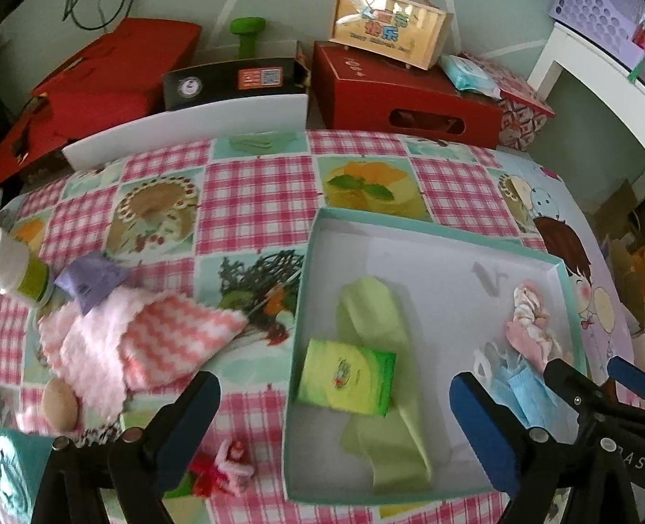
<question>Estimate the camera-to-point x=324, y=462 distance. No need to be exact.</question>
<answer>Estimated at 170 mm.</answer>
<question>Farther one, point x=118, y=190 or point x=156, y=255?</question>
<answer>Point x=118, y=190 is further.</answer>
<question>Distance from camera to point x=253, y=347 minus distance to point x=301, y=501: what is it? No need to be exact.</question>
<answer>About 80 mm further away.</answer>
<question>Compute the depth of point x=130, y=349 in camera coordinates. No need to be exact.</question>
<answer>The camera is 170 mm from point x=130, y=349.</answer>
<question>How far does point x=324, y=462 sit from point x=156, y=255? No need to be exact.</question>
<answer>The distance is about 235 mm.</answer>
